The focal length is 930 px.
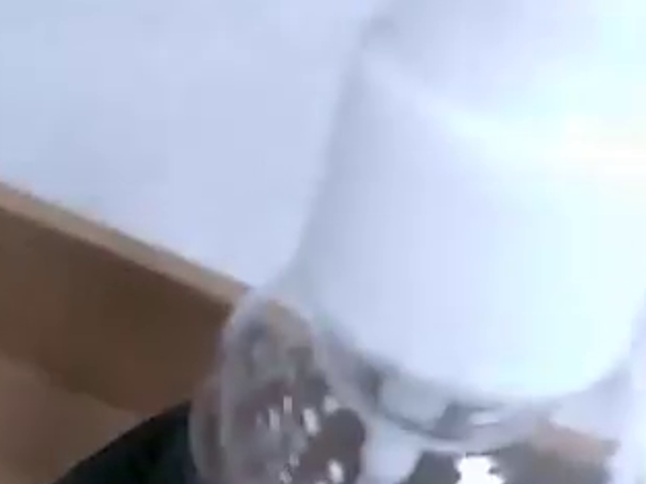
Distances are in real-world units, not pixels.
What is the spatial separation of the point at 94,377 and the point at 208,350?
39 millimetres

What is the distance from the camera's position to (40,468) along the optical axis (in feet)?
0.642

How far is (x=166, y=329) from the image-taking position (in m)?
0.178

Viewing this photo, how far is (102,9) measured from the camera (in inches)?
11.53

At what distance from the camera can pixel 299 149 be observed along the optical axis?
0.874 ft

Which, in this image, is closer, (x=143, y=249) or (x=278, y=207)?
(x=143, y=249)

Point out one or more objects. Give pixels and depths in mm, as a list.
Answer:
- cardboard box (1, 261): 185 mm

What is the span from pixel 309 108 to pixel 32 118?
0.259 feet

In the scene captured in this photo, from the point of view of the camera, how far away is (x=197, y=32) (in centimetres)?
29.1

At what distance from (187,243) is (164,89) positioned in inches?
2.24

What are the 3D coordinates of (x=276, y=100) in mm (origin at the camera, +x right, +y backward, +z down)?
(-14, -277, -41)

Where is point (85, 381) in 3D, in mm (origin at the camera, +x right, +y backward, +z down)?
(-53, -205, 31)

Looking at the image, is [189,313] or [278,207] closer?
[189,313]

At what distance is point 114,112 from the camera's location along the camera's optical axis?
0.266 metres

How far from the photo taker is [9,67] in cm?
27.5

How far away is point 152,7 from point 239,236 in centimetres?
9.4

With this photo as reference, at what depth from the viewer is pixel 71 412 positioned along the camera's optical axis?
20.5cm
